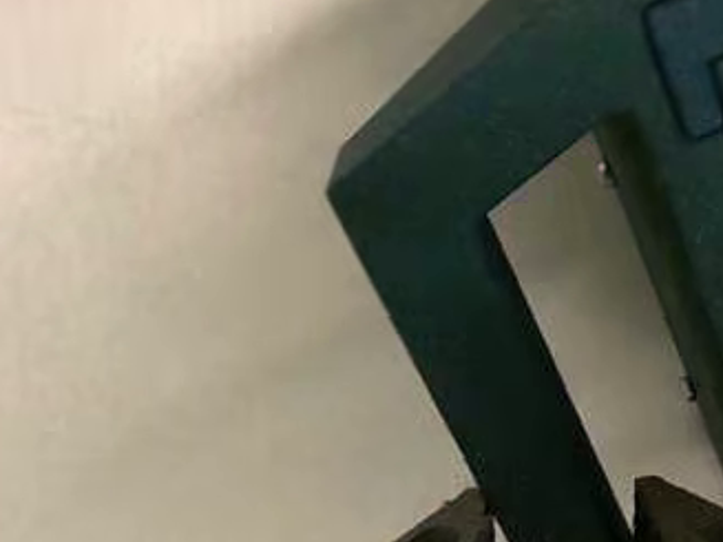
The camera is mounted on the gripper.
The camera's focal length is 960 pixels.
Camera-to-handle bar at (538, 417) range (mm)?
About 122 mm.
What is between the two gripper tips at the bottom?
A bar of the dark green object
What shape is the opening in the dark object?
A long rectangle
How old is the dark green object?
The photo doesn't show how old it is, so I can't tell.
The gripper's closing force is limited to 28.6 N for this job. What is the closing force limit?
28.6 N
